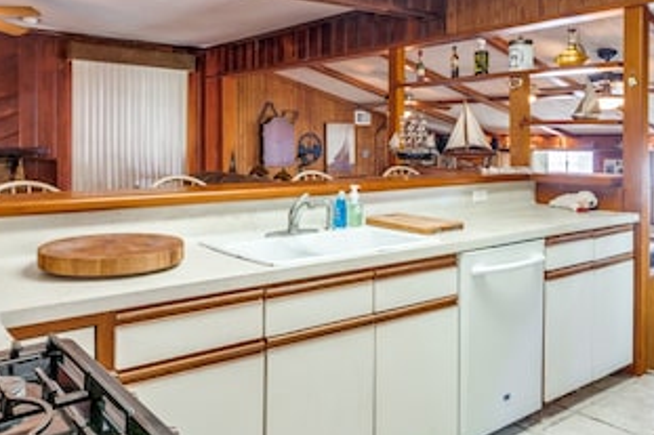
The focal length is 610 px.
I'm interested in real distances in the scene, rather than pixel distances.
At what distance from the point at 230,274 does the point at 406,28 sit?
3096mm

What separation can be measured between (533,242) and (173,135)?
483cm

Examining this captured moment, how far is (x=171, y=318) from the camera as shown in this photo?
167cm

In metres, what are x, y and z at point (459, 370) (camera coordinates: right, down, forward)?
(0.50, 0.57, 2.43)

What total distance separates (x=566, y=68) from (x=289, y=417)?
8.77 ft

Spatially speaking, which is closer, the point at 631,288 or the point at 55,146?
the point at 631,288

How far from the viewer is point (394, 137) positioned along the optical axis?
442 centimetres

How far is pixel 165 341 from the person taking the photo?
166 cm

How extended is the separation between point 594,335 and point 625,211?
0.71 metres

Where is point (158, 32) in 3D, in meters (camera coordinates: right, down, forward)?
(-1.66, -1.83, 5.73)

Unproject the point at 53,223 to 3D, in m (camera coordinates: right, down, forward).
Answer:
(-0.93, 0.01, 2.05)

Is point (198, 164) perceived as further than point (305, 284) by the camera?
Yes

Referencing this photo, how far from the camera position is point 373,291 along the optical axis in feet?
6.92

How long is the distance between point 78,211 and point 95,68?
14.2 feet

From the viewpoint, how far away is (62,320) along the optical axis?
1.50 m

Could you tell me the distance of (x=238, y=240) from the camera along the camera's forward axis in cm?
239

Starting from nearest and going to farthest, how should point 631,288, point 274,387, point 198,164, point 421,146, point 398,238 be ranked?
point 274,387 < point 398,238 < point 631,288 < point 421,146 < point 198,164

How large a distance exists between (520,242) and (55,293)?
1.83 m

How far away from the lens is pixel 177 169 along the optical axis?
22.1ft

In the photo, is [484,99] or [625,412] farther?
[484,99]

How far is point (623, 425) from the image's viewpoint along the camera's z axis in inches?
110

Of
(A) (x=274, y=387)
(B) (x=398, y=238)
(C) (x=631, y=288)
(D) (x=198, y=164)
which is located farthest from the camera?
(D) (x=198, y=164)

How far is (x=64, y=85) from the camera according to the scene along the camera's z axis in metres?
5.77
